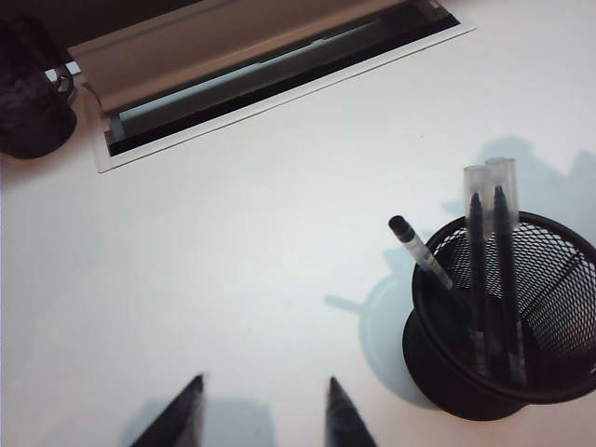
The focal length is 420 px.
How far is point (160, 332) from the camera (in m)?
0.30
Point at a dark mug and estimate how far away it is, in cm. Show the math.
Position in the image: (38, 120)
Edge pixels: (38, 21), (38, 156)
Apparent size = 156 - 21 = 135 px
Real size ≈ 12.3 cm
Depth = focal length * real size / apparent size = 420 * 12.3 / 135 = 38.3 cm
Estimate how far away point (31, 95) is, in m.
0.38
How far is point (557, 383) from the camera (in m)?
0.20
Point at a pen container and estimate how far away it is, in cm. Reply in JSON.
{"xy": [555, 260], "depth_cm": 21.4}
